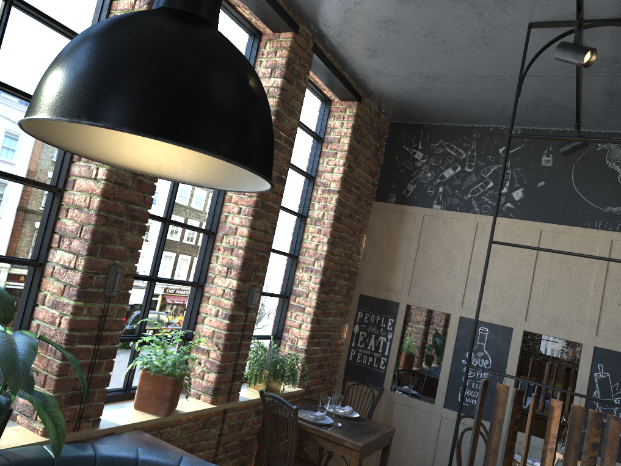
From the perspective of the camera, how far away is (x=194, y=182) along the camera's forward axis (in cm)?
135

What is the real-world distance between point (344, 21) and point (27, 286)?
7.97 ft

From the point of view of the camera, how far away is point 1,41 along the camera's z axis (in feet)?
6.51

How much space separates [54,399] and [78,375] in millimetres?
154

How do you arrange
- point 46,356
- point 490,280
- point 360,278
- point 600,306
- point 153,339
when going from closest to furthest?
point 46,356
point 153,339
point 600,306
point 490,280
point 360,278

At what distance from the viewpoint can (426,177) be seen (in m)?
5.02

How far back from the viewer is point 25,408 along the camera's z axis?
2.21 m

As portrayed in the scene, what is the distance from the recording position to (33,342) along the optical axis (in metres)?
1.80

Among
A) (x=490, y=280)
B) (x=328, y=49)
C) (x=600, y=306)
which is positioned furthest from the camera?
(x=490, y=280)

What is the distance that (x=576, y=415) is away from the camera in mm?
2703

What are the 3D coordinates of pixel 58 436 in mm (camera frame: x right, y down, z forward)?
(-893, 727, 1860)

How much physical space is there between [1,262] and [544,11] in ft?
9.63

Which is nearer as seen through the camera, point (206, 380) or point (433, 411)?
point (206, 380)

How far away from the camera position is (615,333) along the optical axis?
4.23 meters

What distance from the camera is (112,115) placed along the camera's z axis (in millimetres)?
851

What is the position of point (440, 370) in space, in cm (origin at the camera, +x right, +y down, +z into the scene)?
(109, 115, 468)

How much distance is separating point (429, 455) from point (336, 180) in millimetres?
2401

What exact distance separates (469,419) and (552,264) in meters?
1.41

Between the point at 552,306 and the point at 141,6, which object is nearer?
the point at 141,6

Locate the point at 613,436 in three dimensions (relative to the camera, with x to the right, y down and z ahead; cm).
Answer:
(138, 93, 263)

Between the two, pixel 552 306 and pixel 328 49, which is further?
pixel 552 306

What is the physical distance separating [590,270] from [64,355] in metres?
3.84

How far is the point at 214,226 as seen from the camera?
3.42 meters
